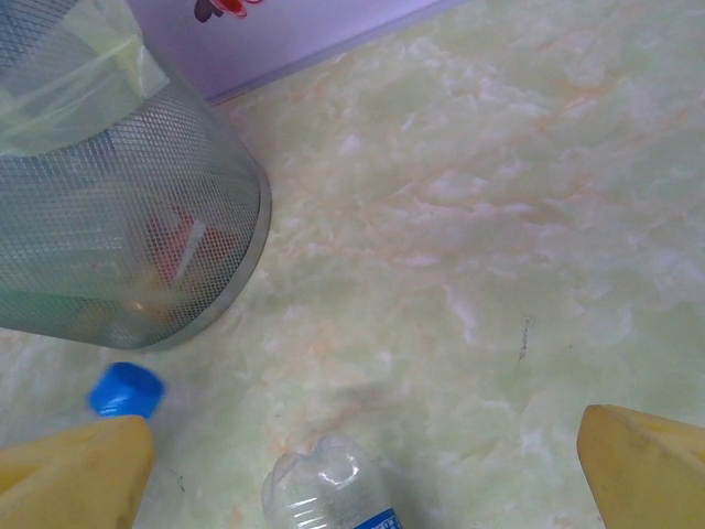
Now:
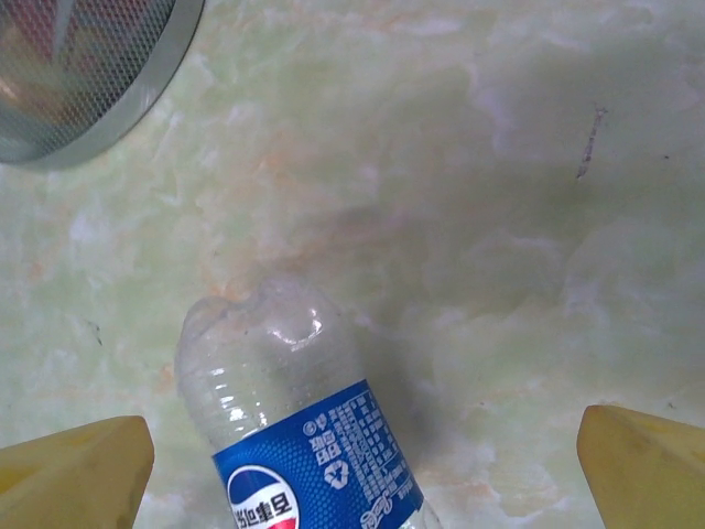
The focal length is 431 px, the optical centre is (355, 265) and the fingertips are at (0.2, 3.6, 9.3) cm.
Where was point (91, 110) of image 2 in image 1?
[191, 313]
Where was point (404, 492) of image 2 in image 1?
out of view
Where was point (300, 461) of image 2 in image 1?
out of view
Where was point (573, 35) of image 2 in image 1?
[506, 269]
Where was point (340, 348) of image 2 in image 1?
[372, 486]
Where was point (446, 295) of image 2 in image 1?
[443, 443]
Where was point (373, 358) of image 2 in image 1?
[396, 492]
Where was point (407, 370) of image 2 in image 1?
[420, 501]
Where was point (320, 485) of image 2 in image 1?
out of view
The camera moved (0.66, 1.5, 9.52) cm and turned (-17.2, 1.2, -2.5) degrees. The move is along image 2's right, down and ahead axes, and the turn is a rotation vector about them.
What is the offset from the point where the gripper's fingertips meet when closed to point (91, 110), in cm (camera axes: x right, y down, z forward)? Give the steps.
Same point in image 1: (191, 313)
Lens distortion: small
Corrected for the turn = (191, 313) rotated by (17.2, -1.2, 2.5) degrees = (179, 175)
Parallax in x = 179 - 91 = 88 px
Pixels from centre = 179 - 355 = -176 px
Depth = (focal length × move right - pixels from centre × move ahead) / parallax = (431 × 0.66 - (-176) × 9.52) / 88 = (284.46 - (-1675.52)) / 88 = 1959.98 / 88 = 22.3 cm
Right of the camera ≈ -13.9 cm
Down from the camera ≈ -8.1 cm
Offset = (right, down, depth) - fingertips = (-13.9, -8.1, 22.3) - (0.2, 3.6, 9.3) = (-14.1, -11.7, 13.0) cm
Between the fingers? no
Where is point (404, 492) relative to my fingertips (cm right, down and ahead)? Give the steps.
Same point in image 1: out of view, so can't triangulate
Estimated depth ≈ 12.7 cm
Right of the camera = (x - centre x) × depth / focal length = (404 - 355) × 12.7 / 431 = 1.4 cm
Down from the camera = (y - centre y) × depth / focal length = (492 - 265) × 12.7 / 431 = 6.7 cm
Offset = (right, down, depth) - fingertips = (1.4, 6.7, 12.7) - (0.2, 3.6, 9.3) = (1.2, 3.1, 3.4) cm
Between the fingers? no
